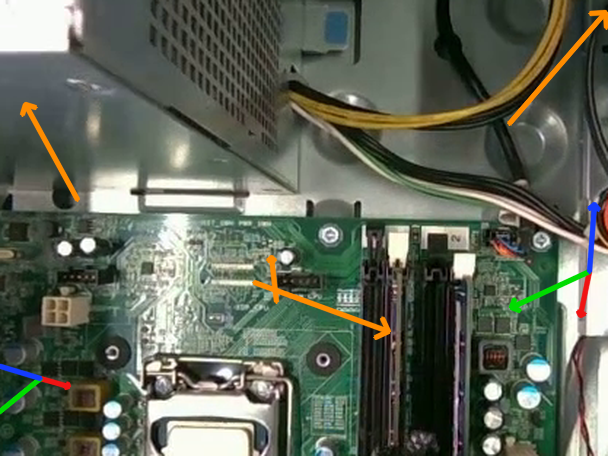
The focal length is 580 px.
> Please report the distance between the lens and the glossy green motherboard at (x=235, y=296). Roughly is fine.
21 centimetres
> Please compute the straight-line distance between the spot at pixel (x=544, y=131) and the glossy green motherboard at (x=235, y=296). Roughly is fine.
13 centimetres
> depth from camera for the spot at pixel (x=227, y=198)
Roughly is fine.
21 centimetres
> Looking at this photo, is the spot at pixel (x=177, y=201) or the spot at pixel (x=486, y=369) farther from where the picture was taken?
the spot at pixel (x=177, y=201)
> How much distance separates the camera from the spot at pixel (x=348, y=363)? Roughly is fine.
20 centimetres
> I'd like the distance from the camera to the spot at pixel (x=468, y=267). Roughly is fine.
18 centimetres
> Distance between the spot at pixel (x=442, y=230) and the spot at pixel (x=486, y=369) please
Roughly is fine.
5 centimetres
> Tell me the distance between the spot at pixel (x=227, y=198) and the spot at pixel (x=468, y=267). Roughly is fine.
9 centimetres
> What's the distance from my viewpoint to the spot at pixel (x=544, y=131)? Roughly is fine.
20 centimetres
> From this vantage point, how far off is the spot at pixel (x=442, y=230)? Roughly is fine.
19 centimetres
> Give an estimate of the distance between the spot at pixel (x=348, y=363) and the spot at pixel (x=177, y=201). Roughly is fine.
8 centimetres
